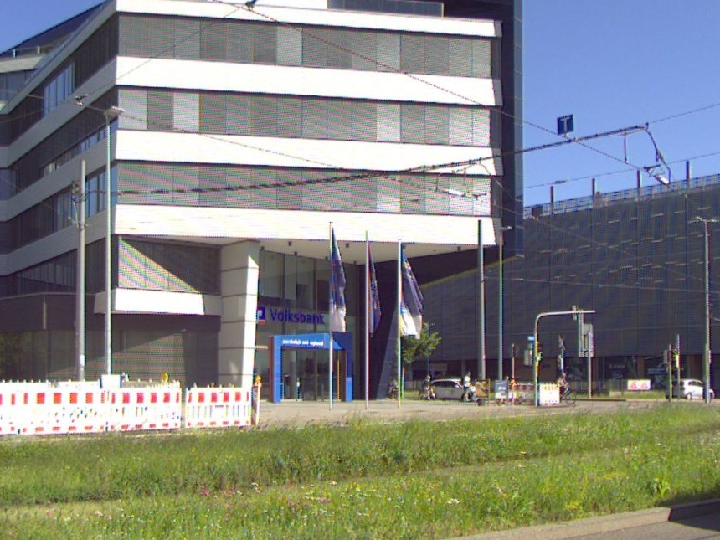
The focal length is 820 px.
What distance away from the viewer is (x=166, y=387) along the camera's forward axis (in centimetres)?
2031

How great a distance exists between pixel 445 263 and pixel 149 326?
17.3m

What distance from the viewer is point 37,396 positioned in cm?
1775

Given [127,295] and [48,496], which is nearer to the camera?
[48,496]

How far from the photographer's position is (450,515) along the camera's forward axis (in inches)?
294

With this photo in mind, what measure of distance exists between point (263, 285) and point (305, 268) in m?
3.64

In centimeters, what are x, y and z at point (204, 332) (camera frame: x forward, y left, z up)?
(4437, 852, -328)

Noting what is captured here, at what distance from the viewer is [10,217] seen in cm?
5493

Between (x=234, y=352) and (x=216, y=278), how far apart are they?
4.22 meters

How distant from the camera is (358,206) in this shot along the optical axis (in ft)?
147

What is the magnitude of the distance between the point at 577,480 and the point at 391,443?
498 centimetres

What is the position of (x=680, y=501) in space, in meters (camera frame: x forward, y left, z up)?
(9.26, -3.39, -2.40)

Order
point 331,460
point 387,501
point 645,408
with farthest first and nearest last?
point 645,408 → point 331,460 → point 387,501

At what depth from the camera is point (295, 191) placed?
4390 centimetres

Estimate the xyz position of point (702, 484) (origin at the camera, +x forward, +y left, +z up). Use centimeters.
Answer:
(1047, -407, -250)

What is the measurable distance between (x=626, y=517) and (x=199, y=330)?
37.6 m

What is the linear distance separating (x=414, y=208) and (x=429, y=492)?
38.0m

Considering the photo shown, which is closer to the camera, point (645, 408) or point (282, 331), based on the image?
point (645, 408)

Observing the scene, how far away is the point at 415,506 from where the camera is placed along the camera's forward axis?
7.60m

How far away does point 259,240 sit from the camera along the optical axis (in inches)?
1790

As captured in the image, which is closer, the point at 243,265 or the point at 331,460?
the point at 331,460

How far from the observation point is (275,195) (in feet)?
143

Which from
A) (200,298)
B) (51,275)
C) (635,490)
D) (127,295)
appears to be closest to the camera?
(635,490)
